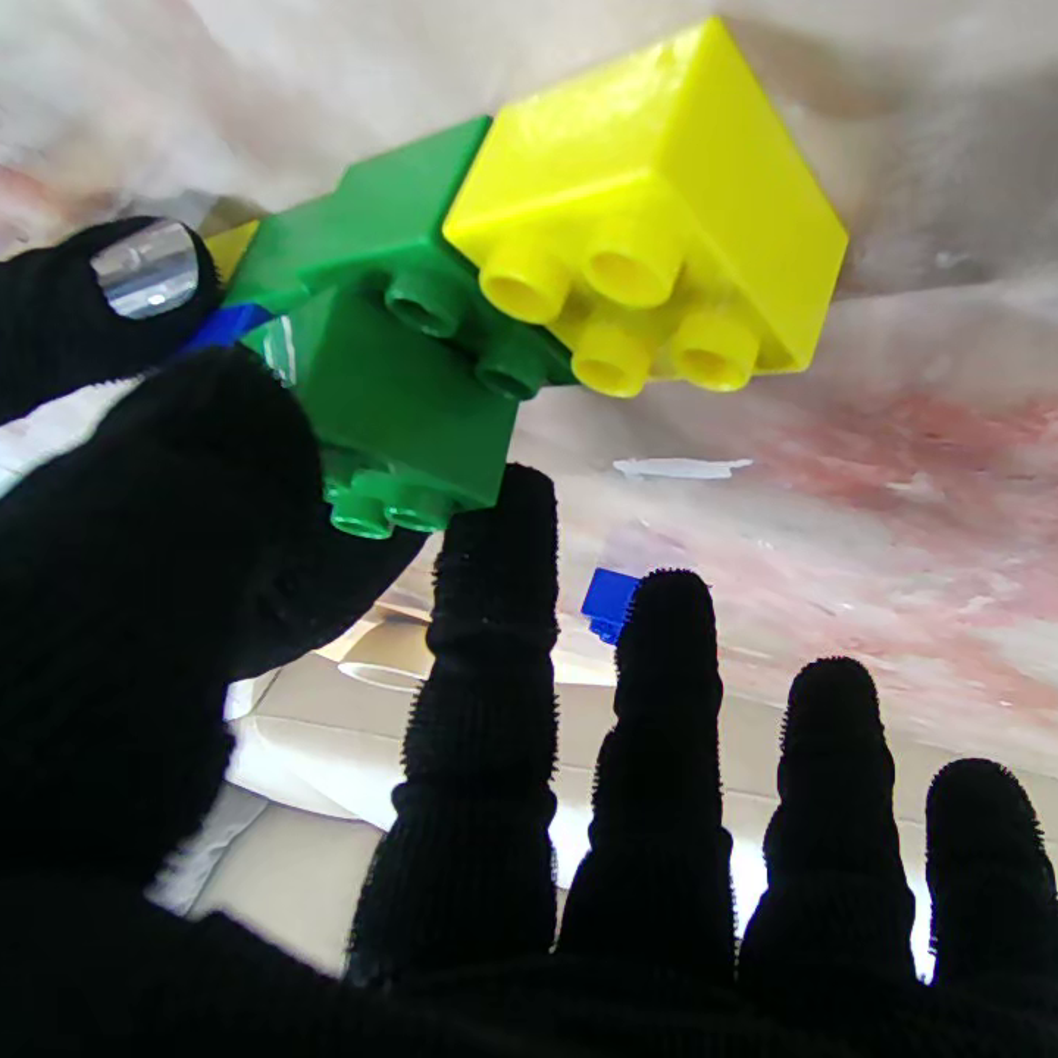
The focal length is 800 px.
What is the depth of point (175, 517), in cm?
6.6
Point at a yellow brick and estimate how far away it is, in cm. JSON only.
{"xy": [639, 222], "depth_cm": 7.7}
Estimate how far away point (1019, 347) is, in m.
0.11
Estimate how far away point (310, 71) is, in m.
0.10
